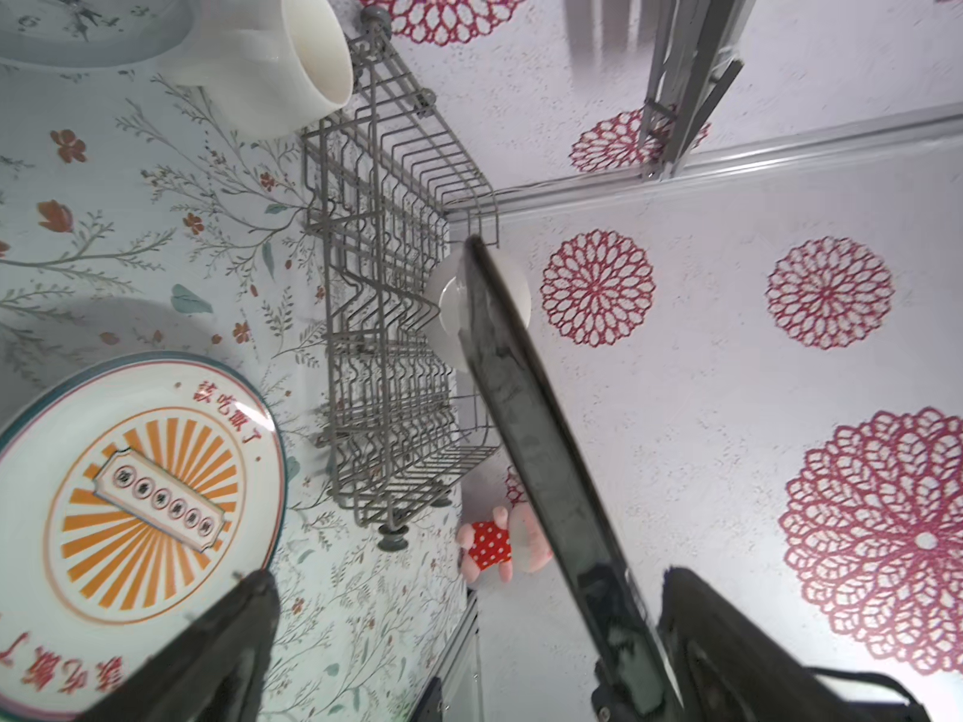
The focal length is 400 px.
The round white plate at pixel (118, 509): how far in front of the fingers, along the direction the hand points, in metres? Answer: Still 0.094 metres.
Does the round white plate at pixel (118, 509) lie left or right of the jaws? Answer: The round white plate at pixel (118, 509)? left.
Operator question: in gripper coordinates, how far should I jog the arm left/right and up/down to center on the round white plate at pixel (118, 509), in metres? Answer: It's 0.192 metres to the left and 0.075 metres down.
